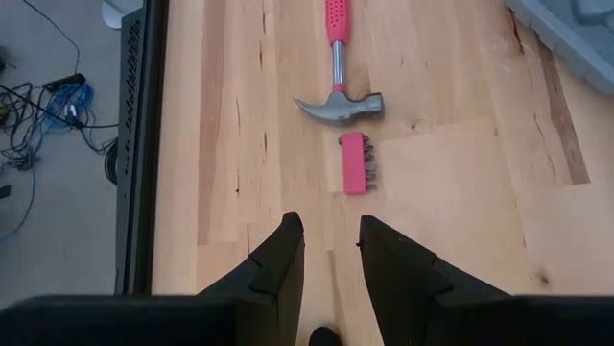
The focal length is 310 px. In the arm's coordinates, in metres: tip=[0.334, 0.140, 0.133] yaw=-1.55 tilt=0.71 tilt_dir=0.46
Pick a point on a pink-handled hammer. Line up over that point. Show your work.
Pink-handled hammer: at (342, 110)
Going straight down, the gripper lands at: (386, 250)
Gap right in the picture ≈ -0.025 m
Gap up in the picture ≈ 0.111 m
Picture right, in the arm's axes = (cos(yaw), sin(yaw)) = (cos(-1.55), sin(-1.55)) = (0.021, -1.000)
Picture up, in the arm's axes = (-sin(yaw), cos(yaw)) = (1.000, 0.021)
Move = gap right × picture right + gap up × picture up = -0.025 × (0.021, -1.000) + 0.111 × (1.000, 0.021) = (0.110, 0.027) m
Goal = tip + move = (0.334, 0.140) + (0.110, 0.027) = (0.444, 0.167) m
Length of the move = √(0.110² + 0.027²) = 0.113 m
Lined up before moving (within 0.02 m)? 0.113 ≥ 0.02, so no
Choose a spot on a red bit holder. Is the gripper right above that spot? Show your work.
Red bit holder: at (357, 148)
Going straight down, the gripper lands at: (386, 250)
Gap right in the picture ≈ -0.015 m
Gap up in the picture ≈ 0.079 m
Picture right, in the arm's axes = (cos(yaw), sin(yaw)) = (cos(-1.55), sin(-1.55)) = (0.021, -1.000)
Picture up, in the arm's axes = (-sin(yaw), cos(yaw)) = (1.000, 0.021)
Move = gap right × picture right + gap up × picture up = -0.015 × (0.021, -1.000) + 0.079 × (1.000, 0.021) = (0.079, 0.017) m
Goal = tip + move = (0.334, 0.140) + (0.079, 0.017) = (0.413, 0.157) m
Length of the move = √(0.079² + 0.017²) = 0.081 m
Lined up (within 0.02 m)? 0.081 ≥ 0.02, so no
